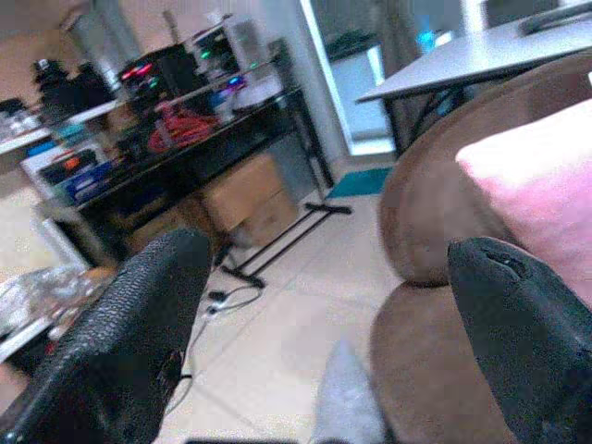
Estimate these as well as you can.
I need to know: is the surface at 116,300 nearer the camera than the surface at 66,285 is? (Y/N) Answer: Y.
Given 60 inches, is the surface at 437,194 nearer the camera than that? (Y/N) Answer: Y.
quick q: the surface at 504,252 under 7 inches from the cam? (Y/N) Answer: Y.
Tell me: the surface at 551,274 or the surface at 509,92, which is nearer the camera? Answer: The surface at 551,274.
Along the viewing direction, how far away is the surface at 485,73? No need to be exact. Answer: 33 inches.
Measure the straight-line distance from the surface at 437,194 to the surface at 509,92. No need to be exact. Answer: 10 inches.
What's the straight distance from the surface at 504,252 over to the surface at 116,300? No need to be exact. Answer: 3 inches.
